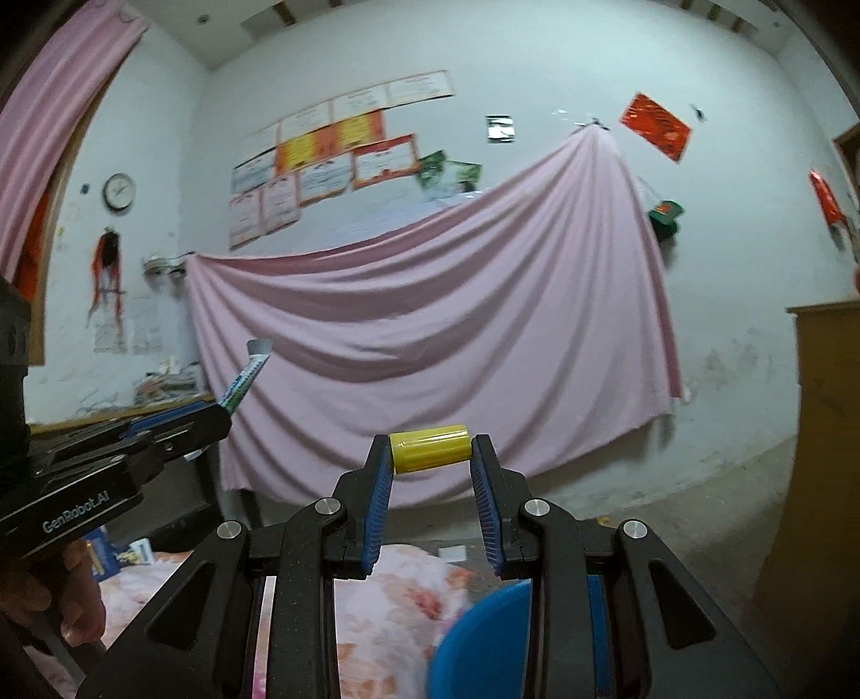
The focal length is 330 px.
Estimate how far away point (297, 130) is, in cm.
120.6
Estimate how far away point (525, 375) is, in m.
1.021
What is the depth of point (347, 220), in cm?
117.2
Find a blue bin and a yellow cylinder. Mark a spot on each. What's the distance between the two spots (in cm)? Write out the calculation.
Blue bin: at (484, 640), depth ≈ 25.6 cm
Yellow cylinder: at (430, 449), depth ≈ 10.8 cm
Difference across the image ≈ 28.0 cm
Depth difference = 25.6 − 10.8 = 14.8 cm
Total distance = √(difference across the image² + depth difference²) = √(28.0² + 14.8²) = 31.7 cm
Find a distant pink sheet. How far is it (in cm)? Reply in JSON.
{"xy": [441, 334], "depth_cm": 107.0}
